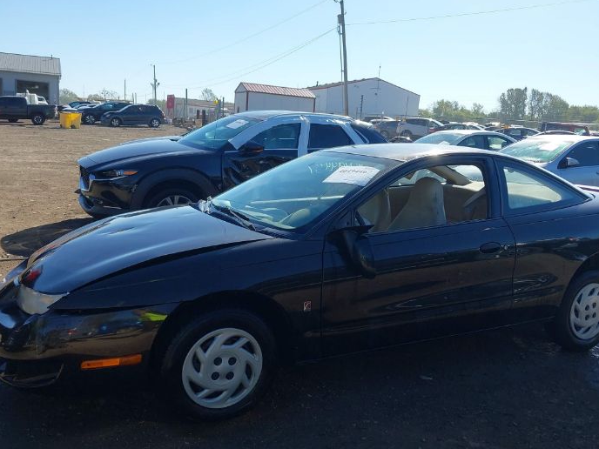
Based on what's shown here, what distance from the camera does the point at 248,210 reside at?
13.3 ft

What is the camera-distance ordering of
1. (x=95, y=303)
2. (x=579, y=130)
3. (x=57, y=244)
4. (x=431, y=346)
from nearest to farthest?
(x=95, y=303)
(x=57, y=244)
(x=431, y=346)
(x=579, y=130)

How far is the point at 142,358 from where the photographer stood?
10.1 ft

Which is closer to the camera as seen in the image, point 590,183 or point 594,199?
point 594,199

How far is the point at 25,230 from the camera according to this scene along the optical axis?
7.51 metres

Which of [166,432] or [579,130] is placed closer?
[166,432]

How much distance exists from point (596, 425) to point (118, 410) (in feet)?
9.41

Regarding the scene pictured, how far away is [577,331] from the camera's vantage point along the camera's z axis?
448 cm

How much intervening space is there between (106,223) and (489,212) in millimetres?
2734

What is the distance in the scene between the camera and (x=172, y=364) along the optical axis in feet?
10.1

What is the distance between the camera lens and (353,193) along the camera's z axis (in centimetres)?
371

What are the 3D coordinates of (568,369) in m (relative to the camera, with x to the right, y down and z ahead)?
(2.00, 1.07, 4.22)

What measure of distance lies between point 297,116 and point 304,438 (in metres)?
5.68

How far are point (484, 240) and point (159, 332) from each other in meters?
2.25

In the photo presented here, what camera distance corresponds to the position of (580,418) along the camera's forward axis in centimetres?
351

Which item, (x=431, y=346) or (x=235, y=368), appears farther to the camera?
(x=431, y=346)

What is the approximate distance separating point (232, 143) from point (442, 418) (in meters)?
5.02

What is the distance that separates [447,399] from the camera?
3.67 meters

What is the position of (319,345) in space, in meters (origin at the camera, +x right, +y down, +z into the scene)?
(0.12, 0.74, 3.50)

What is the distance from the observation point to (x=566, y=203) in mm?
4466

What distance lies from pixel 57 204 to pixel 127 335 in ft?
23.1

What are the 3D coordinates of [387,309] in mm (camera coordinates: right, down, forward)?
(559, 536, 3630)

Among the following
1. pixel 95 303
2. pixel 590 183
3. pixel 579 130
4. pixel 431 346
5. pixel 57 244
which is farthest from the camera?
pixel 579 130
